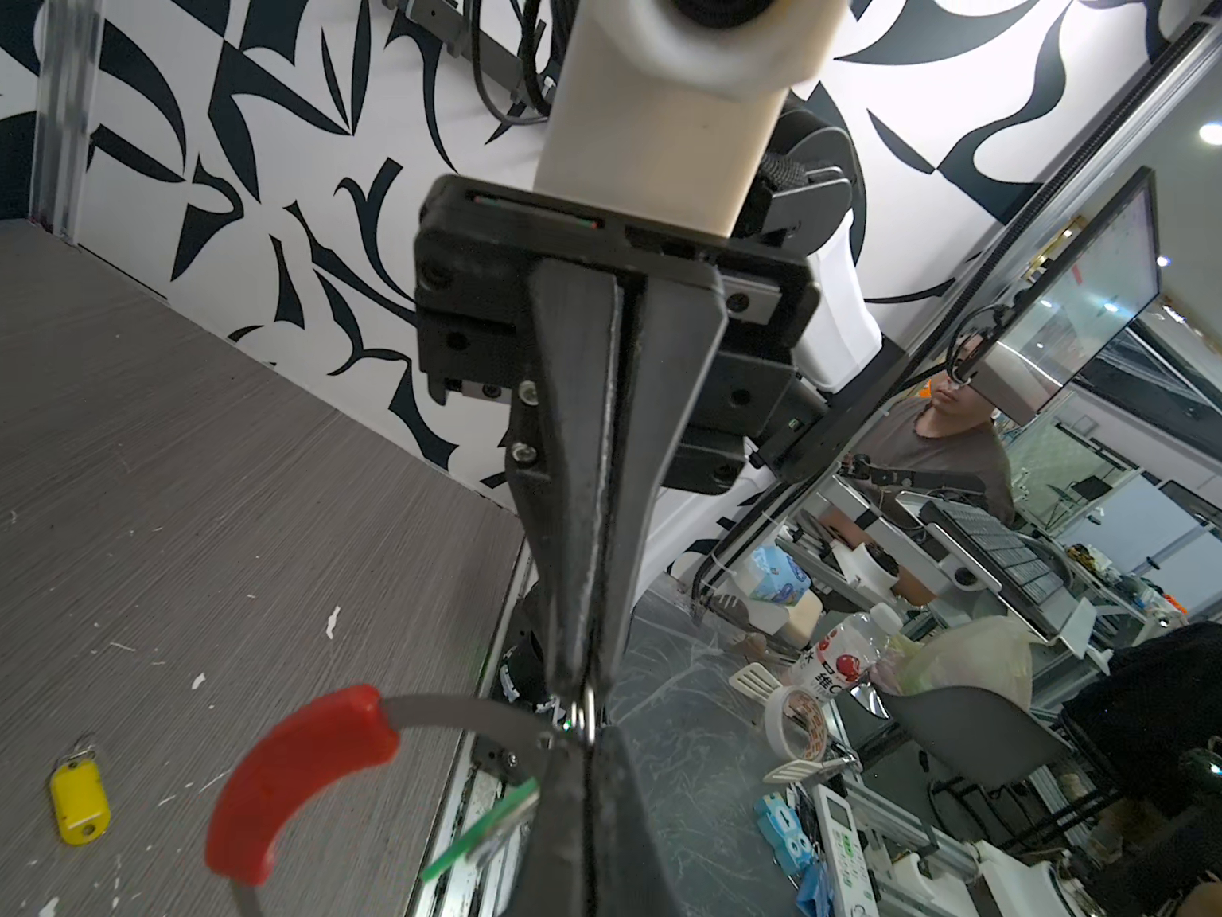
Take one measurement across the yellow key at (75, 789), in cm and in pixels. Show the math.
Physical size ~ 5.0 cm
Endpoints: (67, 758), (90, 841)
Size in pixels = sqrt((90 - 67)**2 + (841 - 758)**2) = 86 px
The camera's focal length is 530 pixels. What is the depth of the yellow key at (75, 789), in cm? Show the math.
Distance from the camera = focal length * physical size / size in pixels = 530 * 5.0 / 86 = 30.8 cm
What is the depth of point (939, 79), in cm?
56.6
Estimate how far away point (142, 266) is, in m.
0.730
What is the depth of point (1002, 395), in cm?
61.2
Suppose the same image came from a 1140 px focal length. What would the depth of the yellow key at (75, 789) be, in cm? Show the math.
Distance from the camera = focal length * physical size / size in pixels = 1140 * 5.0 / 86 = 66.3 cm
